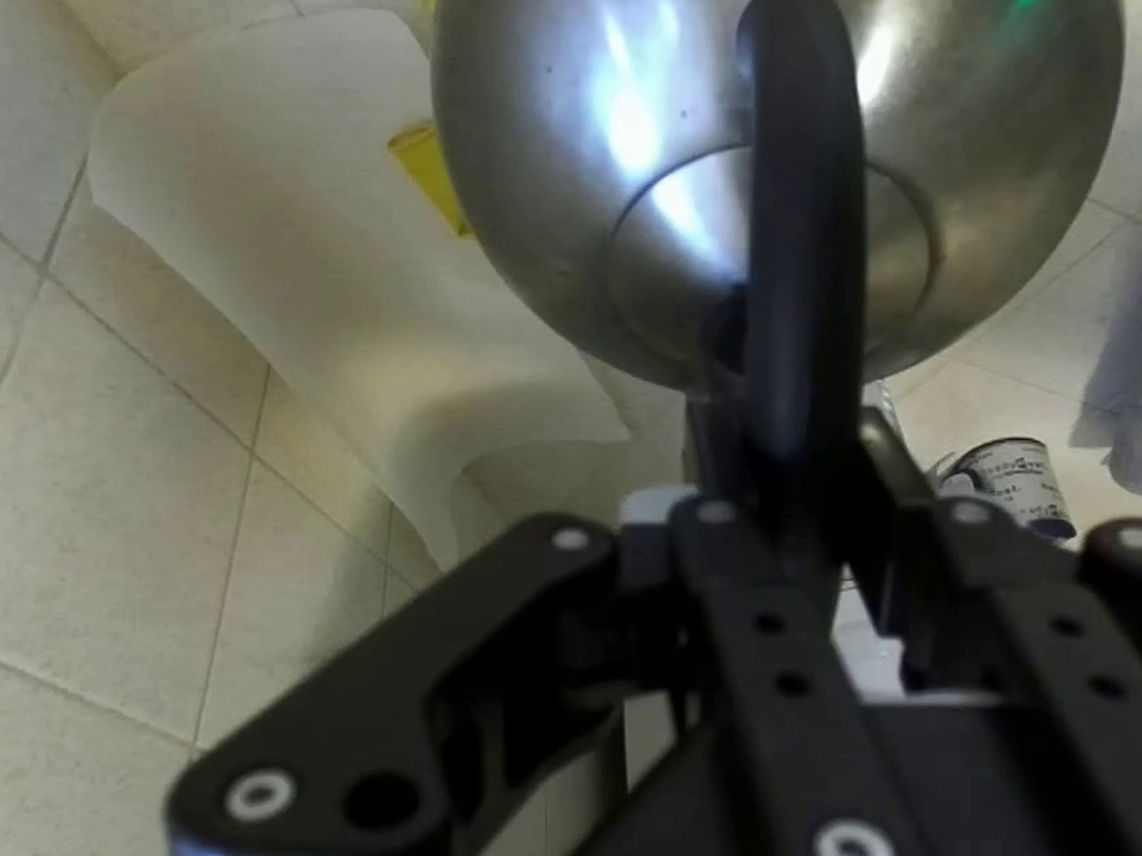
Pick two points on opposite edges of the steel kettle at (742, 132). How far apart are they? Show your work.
True size ≈ 15.8 cm
Endpoints: (439, 132), (1108, 132)
Size in pixels = 1108 - 439 = 669 px
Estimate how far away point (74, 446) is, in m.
0.29
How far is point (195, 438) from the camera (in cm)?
34.7
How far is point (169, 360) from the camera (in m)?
0.34
